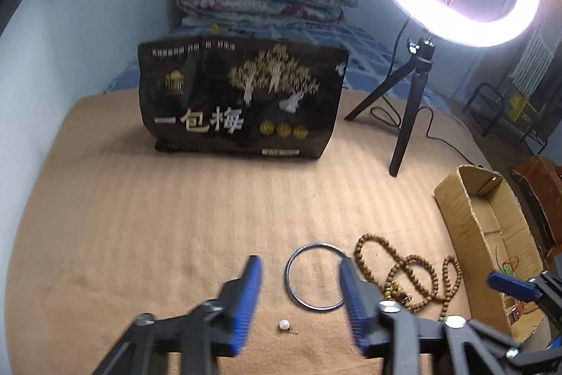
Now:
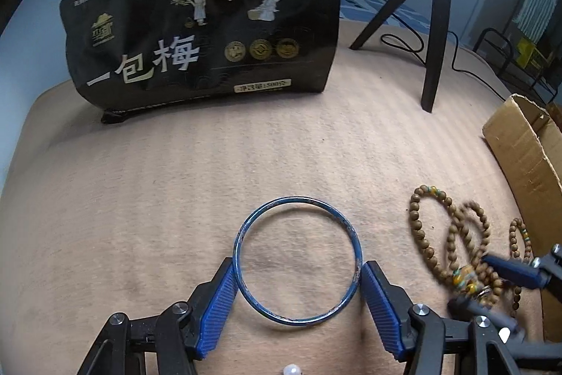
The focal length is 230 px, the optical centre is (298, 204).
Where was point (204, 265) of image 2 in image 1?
[239, 258]
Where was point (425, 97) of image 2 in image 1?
[392, 166]
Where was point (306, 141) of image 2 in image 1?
[304, 195]
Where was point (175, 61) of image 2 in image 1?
[225, 125]
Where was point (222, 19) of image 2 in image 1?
[262, 104]
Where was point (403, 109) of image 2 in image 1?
[372, 175]
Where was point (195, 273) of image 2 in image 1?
[234, 263]
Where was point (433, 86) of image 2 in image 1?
[398, 159]
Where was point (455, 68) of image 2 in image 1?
[429, 136]
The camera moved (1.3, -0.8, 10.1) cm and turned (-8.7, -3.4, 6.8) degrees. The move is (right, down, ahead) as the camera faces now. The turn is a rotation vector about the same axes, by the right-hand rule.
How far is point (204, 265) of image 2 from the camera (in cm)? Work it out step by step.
In image 1: (239, 258)
Lens distortion: too large to triangulate
Estimated depth ≈ 11.6 cm
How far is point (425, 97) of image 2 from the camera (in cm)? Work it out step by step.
In image 1: (392, 166)
Lens distortion: too large to triangulate
Estimated depth ≈ 19.9 cm
